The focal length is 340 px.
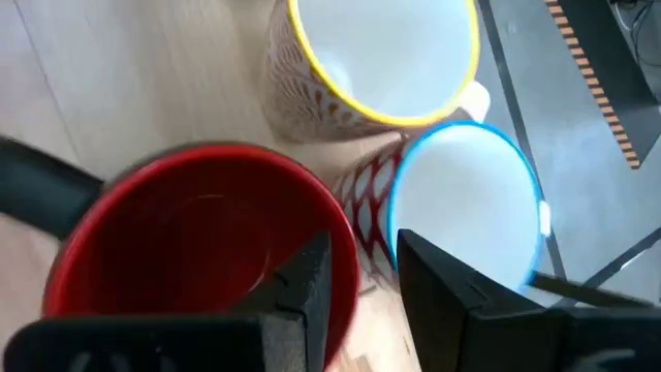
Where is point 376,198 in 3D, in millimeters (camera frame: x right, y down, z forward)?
(16, 4, 138)

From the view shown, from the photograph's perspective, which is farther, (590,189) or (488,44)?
(590,189)

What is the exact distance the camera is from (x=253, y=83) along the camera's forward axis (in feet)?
0.687

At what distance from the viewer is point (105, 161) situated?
0.177 metres

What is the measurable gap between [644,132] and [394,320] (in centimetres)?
252.6

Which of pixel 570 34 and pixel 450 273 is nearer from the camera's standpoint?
pixel 450 273

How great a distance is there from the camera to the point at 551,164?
5.464 feet

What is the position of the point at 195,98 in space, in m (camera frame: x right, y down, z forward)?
(-0.082, -0.052, 0.196)

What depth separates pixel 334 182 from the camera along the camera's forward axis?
0.740 feet

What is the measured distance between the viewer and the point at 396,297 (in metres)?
0.295

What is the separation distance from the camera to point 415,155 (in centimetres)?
13.1

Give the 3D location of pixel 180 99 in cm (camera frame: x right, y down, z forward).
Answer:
(-9.0, -5.1, 19.2)

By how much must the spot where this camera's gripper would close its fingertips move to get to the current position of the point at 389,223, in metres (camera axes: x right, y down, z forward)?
(0.009, -0.005, 0.018)

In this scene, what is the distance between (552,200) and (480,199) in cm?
181.1

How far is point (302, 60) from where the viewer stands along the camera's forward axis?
0.118 m

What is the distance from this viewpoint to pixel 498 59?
5.087 ft

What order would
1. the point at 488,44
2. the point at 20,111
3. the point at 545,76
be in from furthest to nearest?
the point at 545,76, the point at 488,44, the point at 20,111

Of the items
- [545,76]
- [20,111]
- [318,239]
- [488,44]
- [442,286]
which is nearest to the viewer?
[442,286]

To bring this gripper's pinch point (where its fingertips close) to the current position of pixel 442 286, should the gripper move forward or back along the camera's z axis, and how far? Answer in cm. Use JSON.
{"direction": "back", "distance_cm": 3.8}

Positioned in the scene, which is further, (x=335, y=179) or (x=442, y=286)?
(x=335, y=179)

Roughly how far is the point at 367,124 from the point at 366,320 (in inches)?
8.05

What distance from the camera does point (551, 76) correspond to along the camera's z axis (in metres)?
1.705

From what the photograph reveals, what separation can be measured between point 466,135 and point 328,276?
8.9 cm

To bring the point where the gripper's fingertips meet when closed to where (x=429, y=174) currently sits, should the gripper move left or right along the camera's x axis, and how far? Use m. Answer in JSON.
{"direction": "right", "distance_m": 0.027}

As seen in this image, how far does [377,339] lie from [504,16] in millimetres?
1767

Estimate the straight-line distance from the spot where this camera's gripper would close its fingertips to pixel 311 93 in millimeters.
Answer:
62

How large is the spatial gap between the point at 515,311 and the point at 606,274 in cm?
227.6
